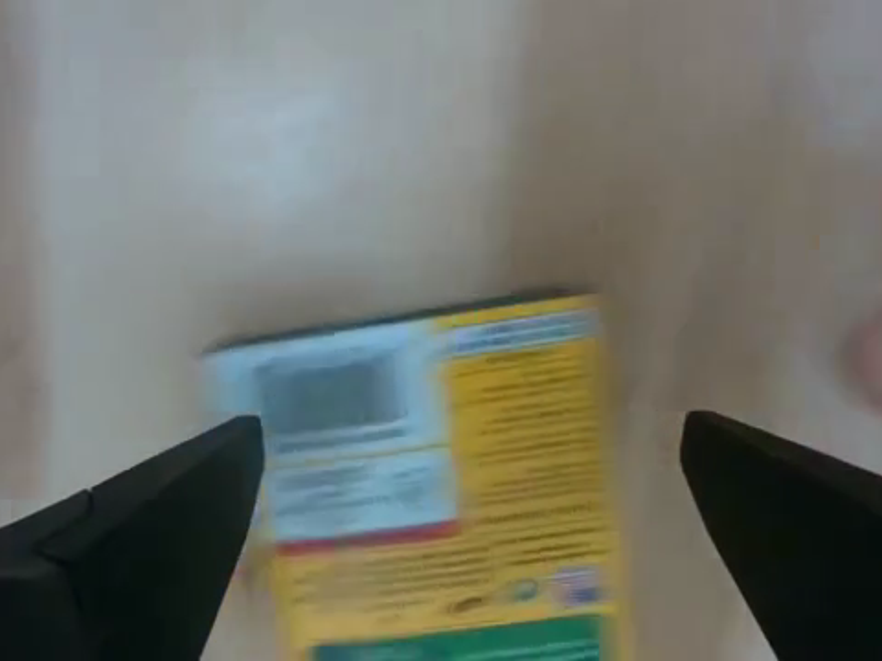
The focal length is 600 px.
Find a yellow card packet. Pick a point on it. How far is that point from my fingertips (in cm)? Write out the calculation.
Where the fingertips would meet: at (481, 440), depth: about 11.0 cm
Yellow card packet: at (441, 467), depth: about 11.3 cm
Ahead = object depth - fingertip depth = 11.3 - 11.0 = 0.3 cm
Right of the fingertips: about -0.7 cm
Down from the fingertips: about 0.6 cm
Total distance = sqrt(ahead^2 + right^2 + down^2) = sqrt(0.3^2 + (-0.7)^2 + 0.6^2) = 1.0 cm
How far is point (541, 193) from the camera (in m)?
0.111
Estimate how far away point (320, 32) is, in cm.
10.6
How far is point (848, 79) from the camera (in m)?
0.103
